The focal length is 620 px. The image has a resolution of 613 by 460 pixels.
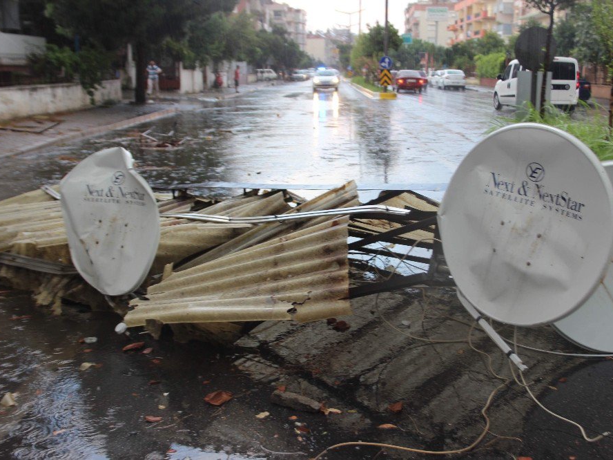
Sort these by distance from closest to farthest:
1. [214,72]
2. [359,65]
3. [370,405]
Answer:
[370,405], [214,72], [359,65]

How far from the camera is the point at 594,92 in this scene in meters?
40.5

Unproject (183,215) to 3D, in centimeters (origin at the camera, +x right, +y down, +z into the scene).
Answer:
(-97, -12, 485)

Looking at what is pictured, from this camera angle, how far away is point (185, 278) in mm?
4188

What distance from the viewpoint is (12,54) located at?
992 inches

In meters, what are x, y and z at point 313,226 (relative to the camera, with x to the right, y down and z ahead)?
(0.04, -0.02, 4.20)

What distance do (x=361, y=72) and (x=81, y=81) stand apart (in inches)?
2204

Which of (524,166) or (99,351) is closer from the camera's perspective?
(524,166)

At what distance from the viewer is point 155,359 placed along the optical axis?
4.04m

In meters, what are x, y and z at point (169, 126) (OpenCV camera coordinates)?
(-4.60, -3.47, 20.82)

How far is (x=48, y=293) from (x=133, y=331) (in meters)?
1.01

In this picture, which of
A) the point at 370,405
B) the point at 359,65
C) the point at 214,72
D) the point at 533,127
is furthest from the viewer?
the point at 359,65

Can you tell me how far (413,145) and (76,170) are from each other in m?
11.2

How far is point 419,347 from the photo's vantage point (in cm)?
413

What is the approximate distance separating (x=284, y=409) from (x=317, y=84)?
4711cm

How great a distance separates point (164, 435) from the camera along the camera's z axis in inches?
125

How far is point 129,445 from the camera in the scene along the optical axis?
3.09 metres

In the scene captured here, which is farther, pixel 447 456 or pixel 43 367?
pixel 43 367

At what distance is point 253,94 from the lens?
1799 inches

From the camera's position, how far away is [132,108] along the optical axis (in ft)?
85.8

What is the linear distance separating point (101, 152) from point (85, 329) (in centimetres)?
130

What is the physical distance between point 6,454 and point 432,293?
3.29m

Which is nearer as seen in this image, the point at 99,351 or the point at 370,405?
the point at 370,405
